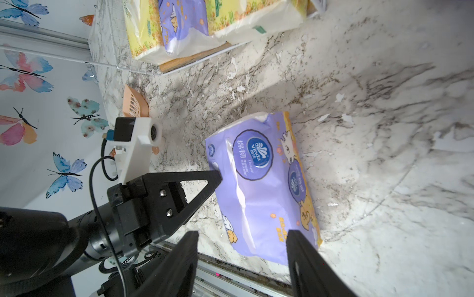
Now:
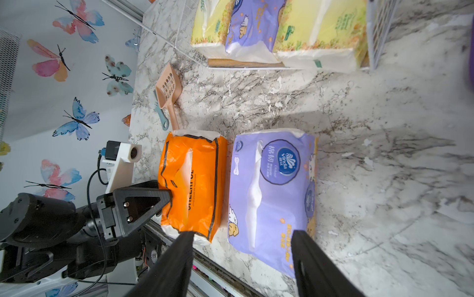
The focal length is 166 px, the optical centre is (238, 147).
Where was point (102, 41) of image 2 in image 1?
[57, 86]
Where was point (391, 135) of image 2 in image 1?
[363, 80]
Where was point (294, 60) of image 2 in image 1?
[234, 35]
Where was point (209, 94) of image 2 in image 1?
[174, 101]
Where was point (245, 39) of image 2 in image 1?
[179, 31]
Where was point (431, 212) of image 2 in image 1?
[426, 151]
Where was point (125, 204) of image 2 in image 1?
moved
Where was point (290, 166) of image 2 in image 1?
[263, 156]
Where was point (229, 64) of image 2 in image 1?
[180, 63]
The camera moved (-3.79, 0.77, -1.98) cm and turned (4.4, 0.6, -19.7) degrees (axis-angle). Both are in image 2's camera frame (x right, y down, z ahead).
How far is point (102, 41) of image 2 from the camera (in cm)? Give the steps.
Same point in image 1: (57, 86)
Lens distortion: small, but non-square pixels can throw off triangulation
Depth by eye ≈ 63.7 cm
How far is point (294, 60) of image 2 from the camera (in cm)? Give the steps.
Same point in image 1: (234, 35)
Lens distortion: small, but non-square pixels can throw off triangulation
Depth by eye ≈ 19.6 cm
